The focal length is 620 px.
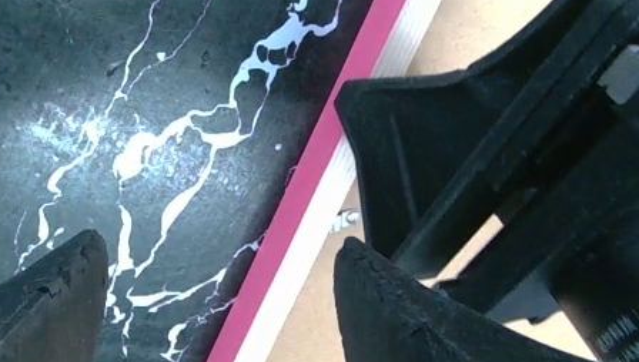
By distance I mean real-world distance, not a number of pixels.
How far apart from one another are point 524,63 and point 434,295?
0.062 m

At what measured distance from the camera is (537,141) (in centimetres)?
13.6

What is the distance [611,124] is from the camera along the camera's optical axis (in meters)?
0.137

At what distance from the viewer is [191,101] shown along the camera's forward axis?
0.223m

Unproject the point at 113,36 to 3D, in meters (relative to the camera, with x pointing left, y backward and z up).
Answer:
(0.070, -0.200, 0.049)

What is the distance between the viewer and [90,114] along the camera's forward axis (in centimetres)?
20.7

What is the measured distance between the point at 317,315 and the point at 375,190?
10.1 cm

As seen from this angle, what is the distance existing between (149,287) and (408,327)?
17.4 centimetres

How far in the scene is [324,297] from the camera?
0.918 ft

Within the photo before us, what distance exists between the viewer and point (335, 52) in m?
0.243

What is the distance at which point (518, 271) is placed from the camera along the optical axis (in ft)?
0.481

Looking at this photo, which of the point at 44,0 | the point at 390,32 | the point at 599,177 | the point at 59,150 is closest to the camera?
the point at 599,177

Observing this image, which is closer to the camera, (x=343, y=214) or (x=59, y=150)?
(x=59, y=150)

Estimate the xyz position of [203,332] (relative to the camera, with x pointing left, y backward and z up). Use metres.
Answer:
(0.052, -0.269, -0.067)

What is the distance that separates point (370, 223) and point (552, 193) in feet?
0.226

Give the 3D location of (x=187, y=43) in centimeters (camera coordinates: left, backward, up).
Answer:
(4.7, -21.3, 4.9)

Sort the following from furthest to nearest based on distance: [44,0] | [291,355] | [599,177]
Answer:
[291,355] > [44,0] > [599,177]

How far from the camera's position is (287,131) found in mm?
247

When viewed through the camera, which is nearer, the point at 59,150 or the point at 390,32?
the point at 59,150

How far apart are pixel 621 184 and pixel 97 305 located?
0.366ft

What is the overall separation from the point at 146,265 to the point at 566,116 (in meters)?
0.169

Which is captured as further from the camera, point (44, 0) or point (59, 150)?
point (59, 150)

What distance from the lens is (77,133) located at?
20.7 cm
